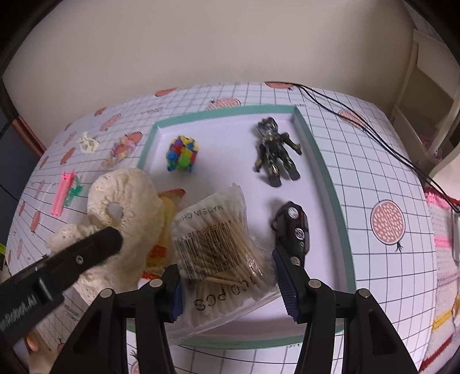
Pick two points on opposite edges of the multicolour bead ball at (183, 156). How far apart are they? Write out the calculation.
True size ≈ 3.6 cm
Edge pixels: (167, 150), (195, 160)
Apparent size = √((195 - 167)² + (160 - 150)²) = 30 px
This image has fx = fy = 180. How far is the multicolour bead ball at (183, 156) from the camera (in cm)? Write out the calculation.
Depth = focal length × true size / apparent size = 180 × 3.6 / 30 = 21.6 cm
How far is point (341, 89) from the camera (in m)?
0.330
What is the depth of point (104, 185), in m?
0.113
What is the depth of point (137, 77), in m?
0.380
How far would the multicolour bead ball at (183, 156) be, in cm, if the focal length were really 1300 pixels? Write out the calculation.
Depth = focal length × true size / apparent size = 1300 × 3.6 / 30 = 156.0 cm
